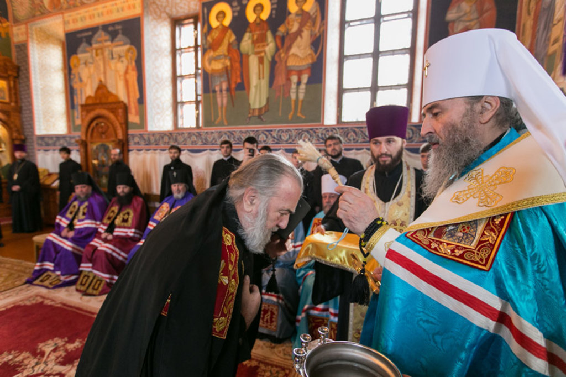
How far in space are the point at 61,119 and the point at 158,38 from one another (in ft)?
16.6

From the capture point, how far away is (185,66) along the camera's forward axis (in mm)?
8281

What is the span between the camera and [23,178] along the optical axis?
8008mm

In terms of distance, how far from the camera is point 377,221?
4.92ft

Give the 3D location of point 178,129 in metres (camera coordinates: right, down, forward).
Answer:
(-2.84, -1.60, 7.83)

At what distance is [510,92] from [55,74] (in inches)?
502

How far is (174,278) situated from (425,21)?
616 centimetres

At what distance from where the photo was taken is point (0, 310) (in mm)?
3873

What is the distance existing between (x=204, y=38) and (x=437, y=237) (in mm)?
7421

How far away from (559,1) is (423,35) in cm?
315

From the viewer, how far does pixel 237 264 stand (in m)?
1.54

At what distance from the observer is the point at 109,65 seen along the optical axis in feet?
27.5

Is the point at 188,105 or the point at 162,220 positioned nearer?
the point at 162,220

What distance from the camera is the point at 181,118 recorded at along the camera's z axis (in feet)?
27.5

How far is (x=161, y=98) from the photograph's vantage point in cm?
820

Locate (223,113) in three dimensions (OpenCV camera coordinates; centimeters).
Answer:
(-146, -184, 706)

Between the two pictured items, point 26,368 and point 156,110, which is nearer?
point 26,368

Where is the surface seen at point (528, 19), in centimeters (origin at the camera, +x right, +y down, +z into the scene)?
(336, -232, 394)

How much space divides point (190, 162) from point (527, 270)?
7357mm

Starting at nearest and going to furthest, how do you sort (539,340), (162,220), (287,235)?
(539,340) → (162,220) → (287,235)

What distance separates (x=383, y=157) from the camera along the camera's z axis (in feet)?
9.25

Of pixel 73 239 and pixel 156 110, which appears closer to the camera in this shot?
pixel 73 239

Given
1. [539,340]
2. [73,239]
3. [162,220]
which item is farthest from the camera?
[73,239]
